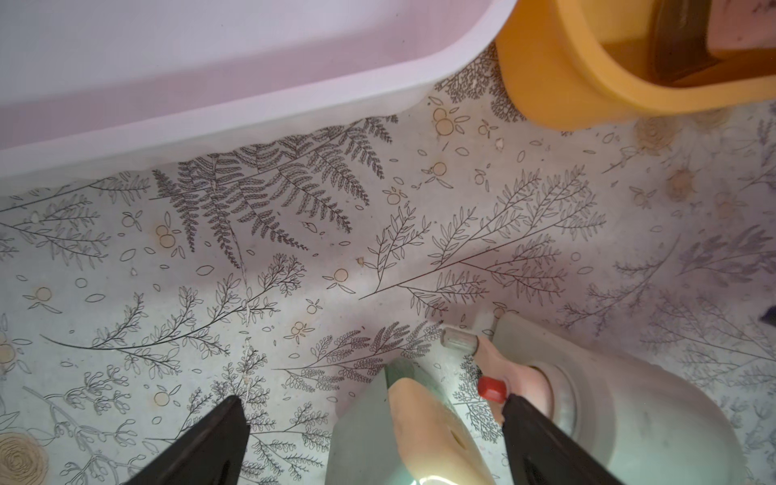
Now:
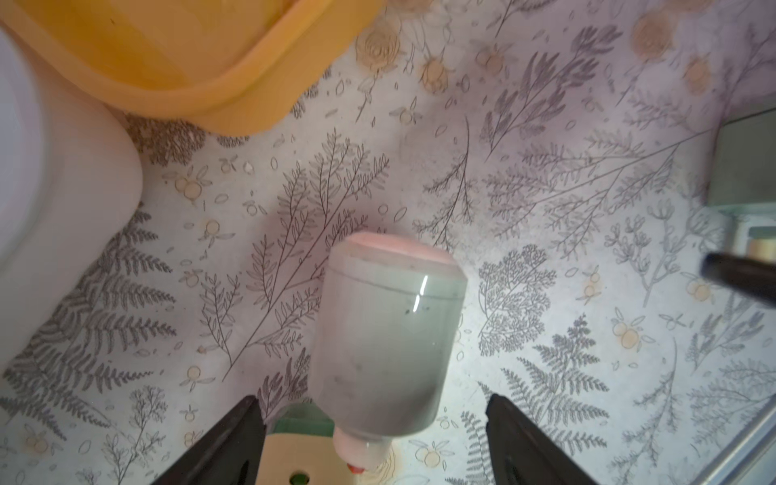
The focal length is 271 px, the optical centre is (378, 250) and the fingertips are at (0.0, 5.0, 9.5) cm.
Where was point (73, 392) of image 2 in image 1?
[229, 216]
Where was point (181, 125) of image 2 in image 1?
[473, 68]
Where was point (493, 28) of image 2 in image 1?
[742, 182]
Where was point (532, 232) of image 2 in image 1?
[667, 358]
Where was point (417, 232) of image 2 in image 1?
[588, 294]
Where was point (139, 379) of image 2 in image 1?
[292, 247]
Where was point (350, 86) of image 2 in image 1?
[616, 142]
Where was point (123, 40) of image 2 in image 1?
out of view
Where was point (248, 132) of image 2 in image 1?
[527, 117]
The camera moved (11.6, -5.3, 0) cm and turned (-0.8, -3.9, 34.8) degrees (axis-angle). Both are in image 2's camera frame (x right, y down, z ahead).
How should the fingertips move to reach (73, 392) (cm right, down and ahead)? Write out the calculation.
Match in image 1: (229, 216)
Lens distortion: small
With the camera's turn undone = (229, 216) rotated by (0.8, 3.9, -34.8) degrees = (257, 296)
Shift in x = 257 - 73 = 184 px
Pixels from centre = 257 - 378 = -121 px
Depth = (focal length * move right - pixels from centre * move ahead) / shift = (271 * 11.6 - (-121) * 0) / 184 = (3143.6 - 0) / 184 = 3143.6 / 184 = 17.1 cm
Right of the camera: about -19.3 cm
Down from the camera: about 8.3 cm
From the fingertips = (right, down, depth) - fingertips = (-19.3, 8.3, 17.1) - (0.0, 5.0, 9.5) = (-19.3, 3.3, 7.6) cm
If I closed now, would that point be between the fingertips? no
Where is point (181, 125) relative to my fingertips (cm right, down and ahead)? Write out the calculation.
Match in image 1: (473, 68)
Lens distortion: small
With the camera's turn undone = (473, 68) rotated by (0.8, 3.9, -34.8) degrees = (368, 33)
Shift in x = 368 - 181 = 187 px
Pixels from centre = 368 - 378 = -10 px
Depth = (focal length * move right - pixels from centre * move ahead) / shift = (271 * 11.6 - (-10) * 0) / 187 = (3143.6 - 0) / 187 = 3143.6 / 187 = 16.8 cm
Right of the camera: about -12.2 cm
Down from the camera: about -7.3 cm
From the fingertips = (right, down, depth) - fingertips = (-12.2, -7.3, 16.8) - (0.0, 5.0, 9.5) = (-12.2, -12.3, 7.3) cm
If I closed now, would that point be between the fingertips? no
